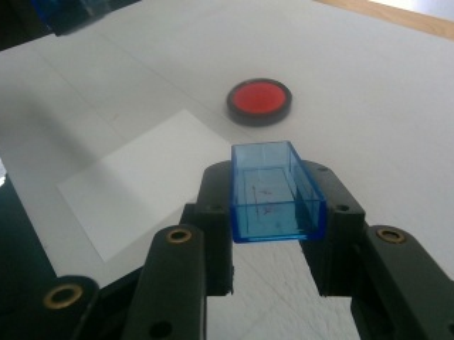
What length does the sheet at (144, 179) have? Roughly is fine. Around 15 centimeters.
